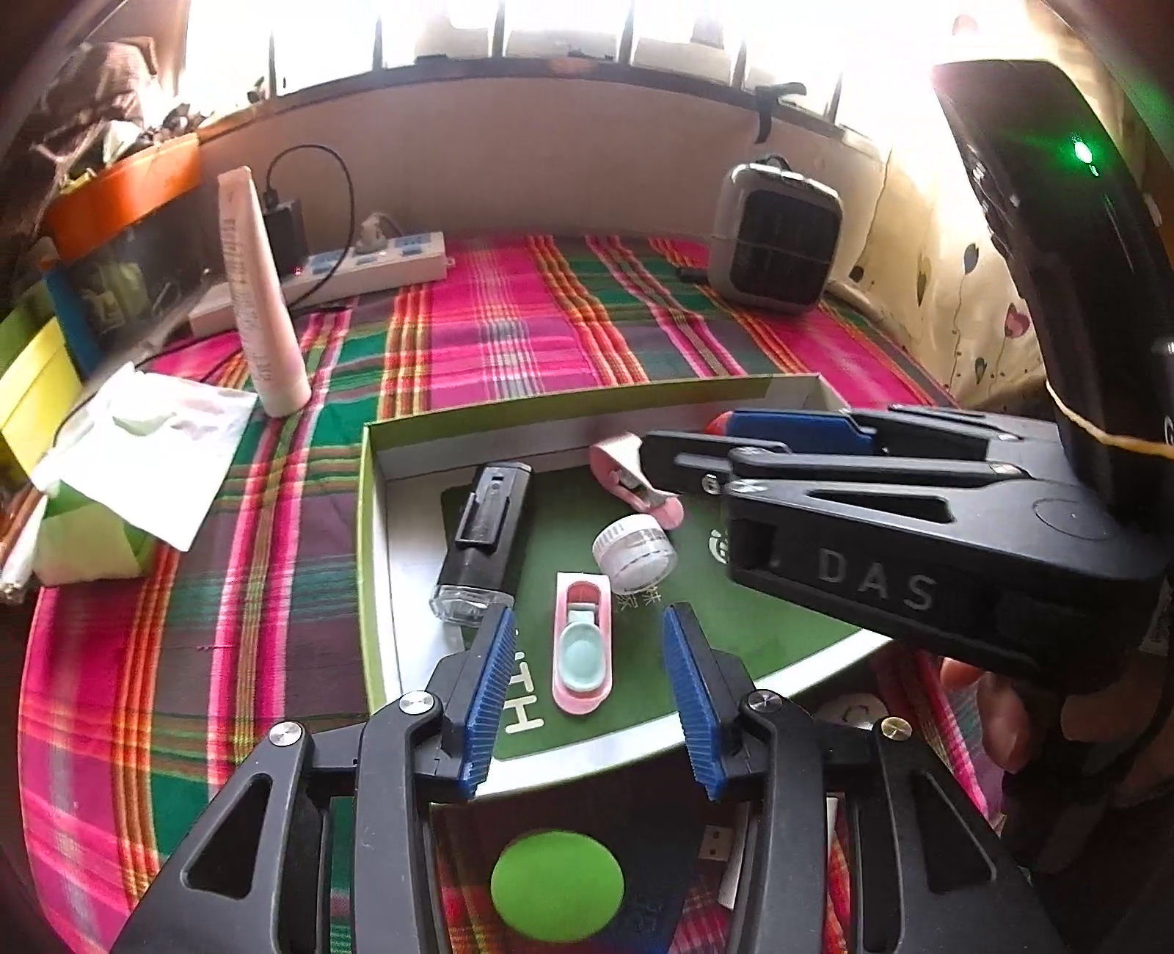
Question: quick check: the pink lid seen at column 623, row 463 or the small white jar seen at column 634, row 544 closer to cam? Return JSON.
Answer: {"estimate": "small white jar"}

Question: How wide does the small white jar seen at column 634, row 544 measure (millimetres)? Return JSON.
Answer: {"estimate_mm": 27}

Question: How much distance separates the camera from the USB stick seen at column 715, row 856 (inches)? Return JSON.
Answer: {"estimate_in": 4.1}

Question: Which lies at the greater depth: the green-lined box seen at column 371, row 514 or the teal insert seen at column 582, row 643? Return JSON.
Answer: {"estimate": "green-lined box"}

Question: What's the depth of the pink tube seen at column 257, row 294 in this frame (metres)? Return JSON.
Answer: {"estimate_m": 0.164}

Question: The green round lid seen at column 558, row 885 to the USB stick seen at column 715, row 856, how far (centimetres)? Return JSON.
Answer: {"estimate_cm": 5.4}

